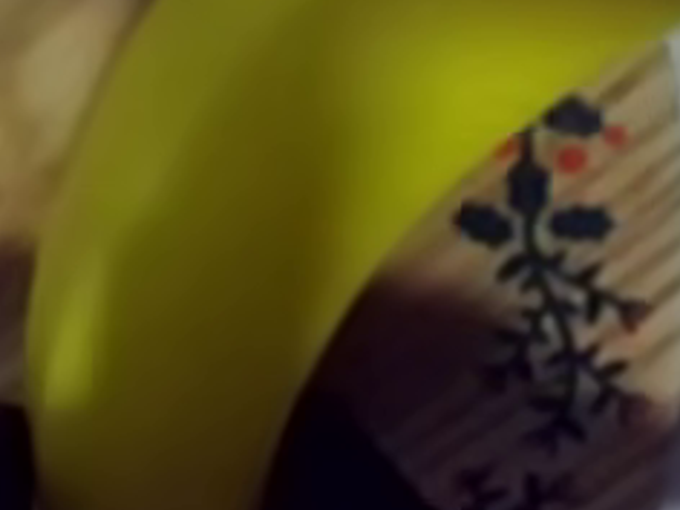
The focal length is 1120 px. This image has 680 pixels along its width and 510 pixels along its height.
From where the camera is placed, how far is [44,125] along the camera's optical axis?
149mm

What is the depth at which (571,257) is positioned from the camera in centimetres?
14.9

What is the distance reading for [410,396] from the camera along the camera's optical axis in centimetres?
15.7

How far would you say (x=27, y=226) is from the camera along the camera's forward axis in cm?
15.6

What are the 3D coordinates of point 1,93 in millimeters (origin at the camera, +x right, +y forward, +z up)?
(-47, 148, 22)

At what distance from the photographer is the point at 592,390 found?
15.6 cm

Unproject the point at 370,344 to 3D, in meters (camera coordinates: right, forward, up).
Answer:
(0.004, 0.154, -0.012)

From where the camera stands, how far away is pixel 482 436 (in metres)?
0.159

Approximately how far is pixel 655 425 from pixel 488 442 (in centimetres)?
2.5

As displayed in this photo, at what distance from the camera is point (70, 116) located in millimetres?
148

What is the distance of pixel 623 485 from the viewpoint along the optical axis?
162 mm

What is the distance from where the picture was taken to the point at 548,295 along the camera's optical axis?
151 millimetres

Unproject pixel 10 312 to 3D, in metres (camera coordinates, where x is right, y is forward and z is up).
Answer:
(-0.049, 0.161, -0.009)
